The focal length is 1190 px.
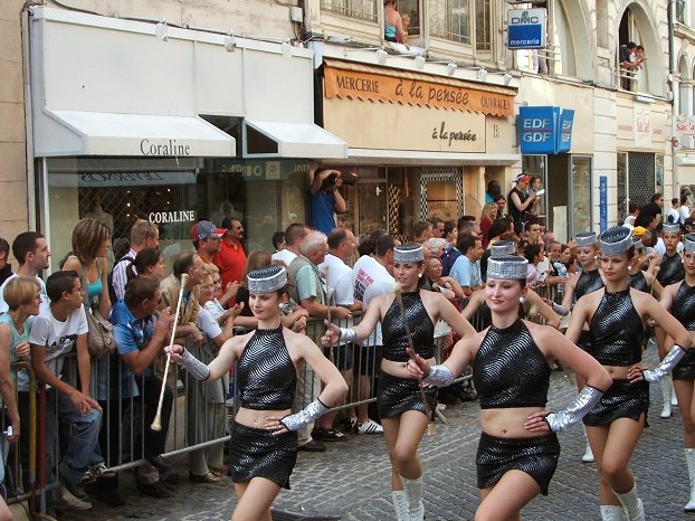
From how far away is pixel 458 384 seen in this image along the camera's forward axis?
13.9m

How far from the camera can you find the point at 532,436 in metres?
5.98

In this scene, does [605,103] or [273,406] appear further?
[605,103]

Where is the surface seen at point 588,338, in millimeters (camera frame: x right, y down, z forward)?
(1642, 529, 8073)

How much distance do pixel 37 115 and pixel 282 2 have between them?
5349mm

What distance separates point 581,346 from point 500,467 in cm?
243

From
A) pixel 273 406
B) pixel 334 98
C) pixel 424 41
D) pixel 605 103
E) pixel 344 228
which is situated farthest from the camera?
pixel 605 103

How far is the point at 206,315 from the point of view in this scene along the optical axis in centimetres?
946

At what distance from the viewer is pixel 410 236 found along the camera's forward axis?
53.6 ft

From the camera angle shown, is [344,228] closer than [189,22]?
Yes

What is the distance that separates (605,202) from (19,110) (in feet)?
63.6

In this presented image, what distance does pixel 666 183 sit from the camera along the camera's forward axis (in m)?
35.4

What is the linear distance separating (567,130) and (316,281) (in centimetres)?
1581

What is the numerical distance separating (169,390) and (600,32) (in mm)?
22621

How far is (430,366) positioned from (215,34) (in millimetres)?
9535

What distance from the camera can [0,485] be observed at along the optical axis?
7803 millimetres

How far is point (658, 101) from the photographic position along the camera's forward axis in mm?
33936

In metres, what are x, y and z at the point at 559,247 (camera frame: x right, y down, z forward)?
(3.10, -0.19, 17.42)

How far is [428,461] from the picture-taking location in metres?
10.5

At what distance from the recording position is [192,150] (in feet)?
48.2

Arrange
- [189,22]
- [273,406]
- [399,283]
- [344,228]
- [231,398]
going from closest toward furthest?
[273,406]
[399,283]
[231,398]
[344,228]
[189,22]

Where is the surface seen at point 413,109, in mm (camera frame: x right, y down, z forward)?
(1148, -2603, 20695)

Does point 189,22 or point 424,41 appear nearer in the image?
point 189,22
